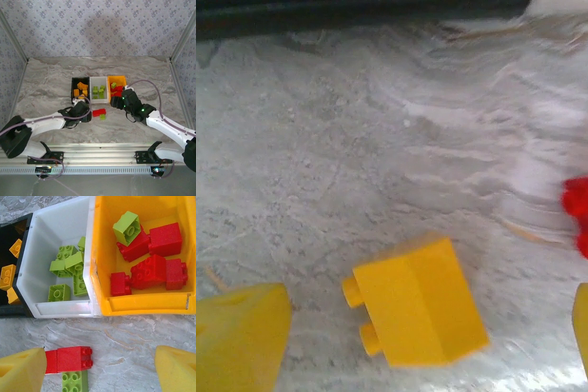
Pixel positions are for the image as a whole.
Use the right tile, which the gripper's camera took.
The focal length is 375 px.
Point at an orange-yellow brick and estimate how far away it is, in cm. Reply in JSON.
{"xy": [417, 301], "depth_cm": 10.2}
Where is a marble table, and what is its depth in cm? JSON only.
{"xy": [355, 126], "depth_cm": 13.3}
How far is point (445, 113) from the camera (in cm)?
13.8
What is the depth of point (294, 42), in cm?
13.4
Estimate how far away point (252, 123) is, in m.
0.13
